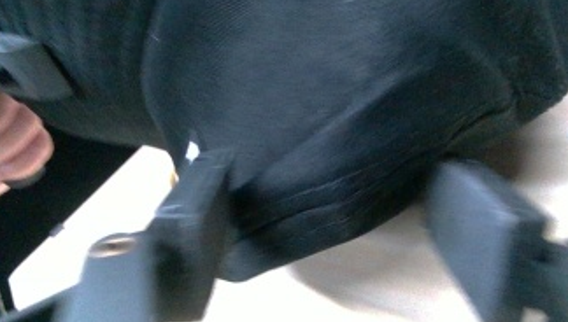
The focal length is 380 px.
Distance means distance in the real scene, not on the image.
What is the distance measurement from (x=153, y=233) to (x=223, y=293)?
0.165 metres

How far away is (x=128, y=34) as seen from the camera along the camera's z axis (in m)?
0.125

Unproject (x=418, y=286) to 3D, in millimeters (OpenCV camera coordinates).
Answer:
(53, 49, 150)

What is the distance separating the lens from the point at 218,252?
87 millimetres

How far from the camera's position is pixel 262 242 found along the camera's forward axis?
0.336ft

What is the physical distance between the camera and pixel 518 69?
0.347 feet

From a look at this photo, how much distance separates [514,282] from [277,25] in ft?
0.268

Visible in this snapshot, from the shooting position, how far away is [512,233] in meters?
0.067

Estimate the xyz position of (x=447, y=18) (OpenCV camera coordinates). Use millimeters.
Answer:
(39, -34, 88)

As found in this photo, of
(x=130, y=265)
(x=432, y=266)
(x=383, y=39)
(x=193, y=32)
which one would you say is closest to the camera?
(x=130, y=265)

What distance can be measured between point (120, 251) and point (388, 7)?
78mm

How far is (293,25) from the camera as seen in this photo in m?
0.101

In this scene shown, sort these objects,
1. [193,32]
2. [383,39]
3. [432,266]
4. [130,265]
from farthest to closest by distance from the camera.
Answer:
[432,266], [193,32], [383,39], [130,265]

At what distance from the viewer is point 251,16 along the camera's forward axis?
10.5 centimetres

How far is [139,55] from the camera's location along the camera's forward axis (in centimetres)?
13.0

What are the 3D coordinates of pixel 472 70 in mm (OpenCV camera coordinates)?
(48, -23, 96)

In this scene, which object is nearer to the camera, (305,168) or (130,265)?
(130,265)

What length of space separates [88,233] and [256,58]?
0.468 m

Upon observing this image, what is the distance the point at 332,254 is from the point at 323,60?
119 millimetres

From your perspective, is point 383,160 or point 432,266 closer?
point 383,160

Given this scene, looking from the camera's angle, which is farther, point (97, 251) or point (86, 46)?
point (86, 46)

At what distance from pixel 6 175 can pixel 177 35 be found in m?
0.185

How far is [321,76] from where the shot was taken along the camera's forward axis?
0.331ft
